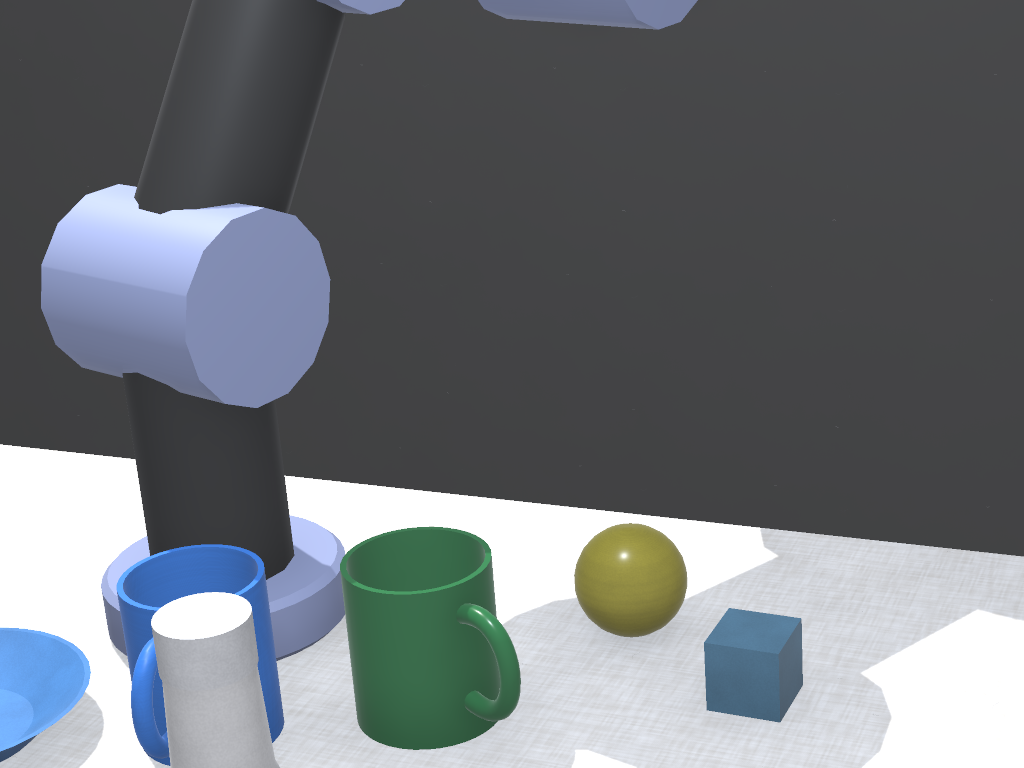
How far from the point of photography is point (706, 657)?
93.7cm

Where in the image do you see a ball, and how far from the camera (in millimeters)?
(630, 580), 990 millimeters

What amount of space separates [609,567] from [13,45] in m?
0.659

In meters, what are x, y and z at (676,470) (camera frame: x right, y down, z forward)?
(0.111, 0.058, 1.297)

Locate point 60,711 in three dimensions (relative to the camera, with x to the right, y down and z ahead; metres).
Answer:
(-0.224, 0.162, 0.954)

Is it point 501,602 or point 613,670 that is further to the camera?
point 501,602

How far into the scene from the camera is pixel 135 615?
2.988 ft

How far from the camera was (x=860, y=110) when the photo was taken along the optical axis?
1159 mm

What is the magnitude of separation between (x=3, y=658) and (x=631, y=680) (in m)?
0.333

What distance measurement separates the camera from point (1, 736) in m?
0.965

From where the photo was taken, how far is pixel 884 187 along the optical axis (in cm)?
117.0

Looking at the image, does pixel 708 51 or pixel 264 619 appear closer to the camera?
pixel 264 619

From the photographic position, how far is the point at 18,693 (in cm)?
100.5

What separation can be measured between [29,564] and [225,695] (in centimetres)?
62.6

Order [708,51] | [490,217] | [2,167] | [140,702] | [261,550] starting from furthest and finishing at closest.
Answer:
[2,167] > [490,217] > [708,51] > [261,550] > [140,702]

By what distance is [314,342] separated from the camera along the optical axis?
1.013 metres

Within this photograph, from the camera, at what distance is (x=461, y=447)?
135.8 cm

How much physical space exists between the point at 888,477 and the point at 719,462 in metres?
0.113
